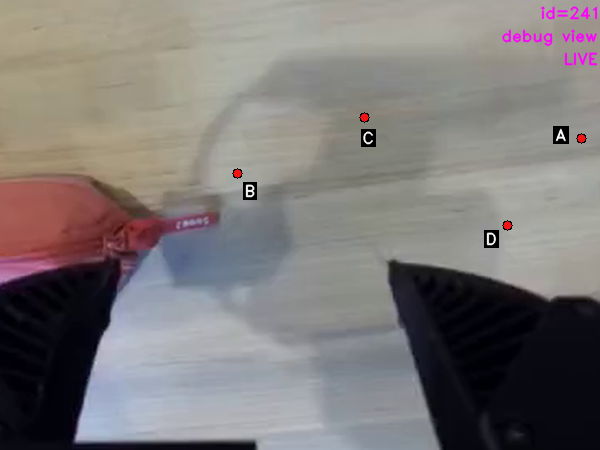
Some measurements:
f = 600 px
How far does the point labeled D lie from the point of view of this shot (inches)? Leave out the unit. 14.3
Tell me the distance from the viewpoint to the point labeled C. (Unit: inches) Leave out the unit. 13.8
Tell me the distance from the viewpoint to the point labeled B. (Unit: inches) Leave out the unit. 13.8
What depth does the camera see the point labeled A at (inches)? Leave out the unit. 14.1
